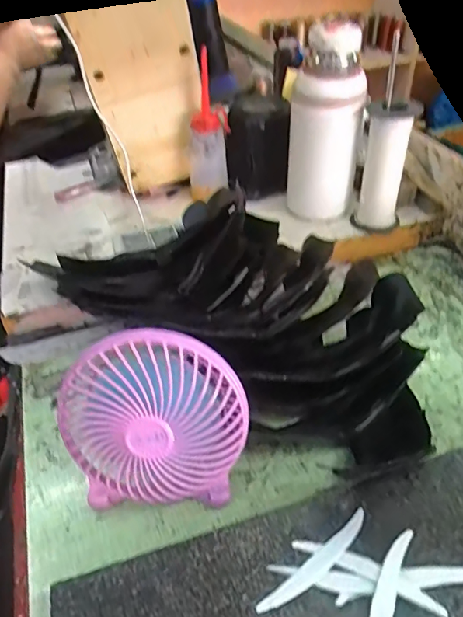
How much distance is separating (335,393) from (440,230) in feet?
1.07

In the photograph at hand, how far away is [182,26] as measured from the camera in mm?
579

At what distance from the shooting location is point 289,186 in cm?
64.4

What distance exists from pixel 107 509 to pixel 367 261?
321mm

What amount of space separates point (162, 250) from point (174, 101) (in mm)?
251

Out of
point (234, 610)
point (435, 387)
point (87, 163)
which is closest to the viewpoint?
point (234, 610)

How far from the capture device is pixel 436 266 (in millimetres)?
595

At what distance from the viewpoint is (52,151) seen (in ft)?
2.88

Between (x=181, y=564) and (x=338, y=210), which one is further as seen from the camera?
(x=338, y=210)

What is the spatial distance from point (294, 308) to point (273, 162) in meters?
0.27

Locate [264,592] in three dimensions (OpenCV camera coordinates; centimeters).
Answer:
(2.0, 17.2, 29.8)

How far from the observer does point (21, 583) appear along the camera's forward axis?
0.34 metres

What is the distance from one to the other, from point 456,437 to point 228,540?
21.3cm

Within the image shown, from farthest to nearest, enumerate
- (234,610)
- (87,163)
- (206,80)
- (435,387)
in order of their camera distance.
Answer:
1. (87,163)
2. (206,80)
3. (435,387)
4. (234,610)

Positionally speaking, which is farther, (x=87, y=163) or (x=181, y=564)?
(x=87, y=163)

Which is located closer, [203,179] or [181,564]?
[181,564]

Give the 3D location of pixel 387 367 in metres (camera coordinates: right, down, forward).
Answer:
(0.131, 0.049, 0.414)

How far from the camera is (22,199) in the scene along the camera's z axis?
27.74 inches

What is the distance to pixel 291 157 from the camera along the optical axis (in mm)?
616

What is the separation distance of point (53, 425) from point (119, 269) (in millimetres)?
155

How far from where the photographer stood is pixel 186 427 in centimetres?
33.6

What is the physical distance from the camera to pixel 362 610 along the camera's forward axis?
28.6cm

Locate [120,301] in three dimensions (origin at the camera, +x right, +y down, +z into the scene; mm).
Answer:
(-105, -7, 461)
